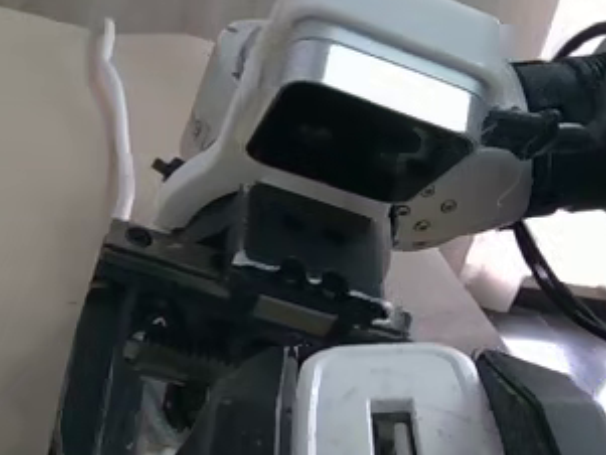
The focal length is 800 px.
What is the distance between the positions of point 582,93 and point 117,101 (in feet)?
0.879

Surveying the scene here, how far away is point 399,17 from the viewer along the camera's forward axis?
152 millimetres

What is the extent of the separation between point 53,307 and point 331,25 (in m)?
0.155

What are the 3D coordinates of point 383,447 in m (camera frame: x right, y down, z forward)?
(0.009, 0.024, 0.084)

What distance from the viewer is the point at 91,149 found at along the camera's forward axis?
39.5 cm

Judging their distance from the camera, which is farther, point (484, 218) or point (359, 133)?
point (484, 218)

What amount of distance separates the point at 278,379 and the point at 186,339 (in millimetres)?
102

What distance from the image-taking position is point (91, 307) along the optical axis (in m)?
0.175

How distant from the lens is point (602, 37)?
0.305 m

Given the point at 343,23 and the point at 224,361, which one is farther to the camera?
the point at 224,361

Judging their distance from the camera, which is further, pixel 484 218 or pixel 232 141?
pixel 484 218

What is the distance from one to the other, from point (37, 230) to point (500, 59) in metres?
0.207

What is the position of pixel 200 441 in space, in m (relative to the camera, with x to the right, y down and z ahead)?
(-0.010, 0.022, 0.078)

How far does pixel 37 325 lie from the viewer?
24.8 cm

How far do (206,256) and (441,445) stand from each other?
0.365 feet

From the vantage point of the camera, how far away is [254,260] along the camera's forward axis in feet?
0.584

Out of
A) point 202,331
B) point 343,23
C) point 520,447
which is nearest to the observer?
point 520,447

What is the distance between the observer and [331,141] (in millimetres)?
166

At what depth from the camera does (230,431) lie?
0.079m

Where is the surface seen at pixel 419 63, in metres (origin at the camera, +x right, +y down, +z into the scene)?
(0.022, -0.030, 0.152)

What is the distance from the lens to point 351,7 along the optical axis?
14.9 centimetres

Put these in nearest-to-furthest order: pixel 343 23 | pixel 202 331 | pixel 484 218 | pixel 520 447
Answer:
pixel 520 447
pixel 343 23
pixel 202 331
pixel 484 218
